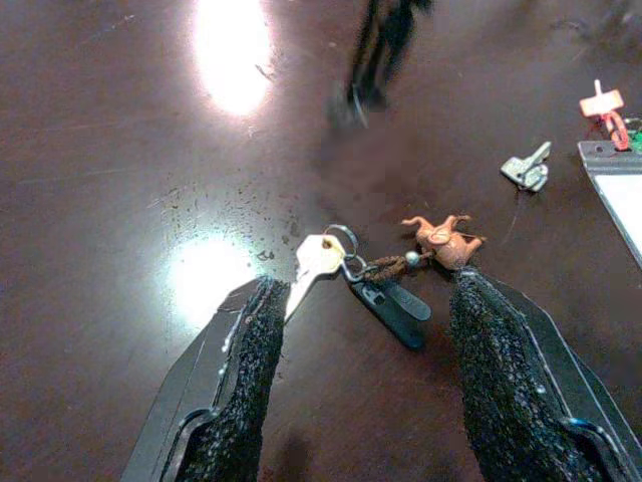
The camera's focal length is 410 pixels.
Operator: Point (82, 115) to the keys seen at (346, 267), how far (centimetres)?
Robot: 16.1 cm.
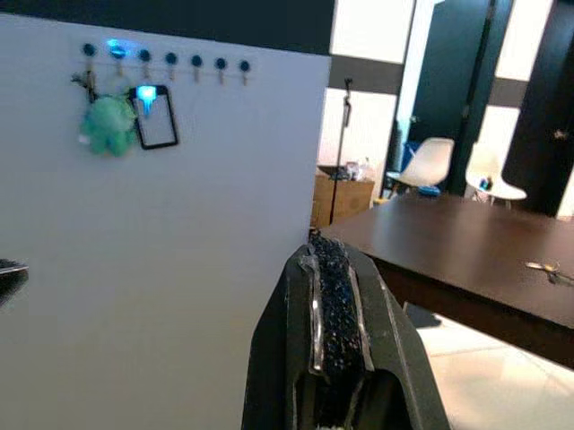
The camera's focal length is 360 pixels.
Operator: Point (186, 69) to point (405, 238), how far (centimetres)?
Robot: 60.0 cm.
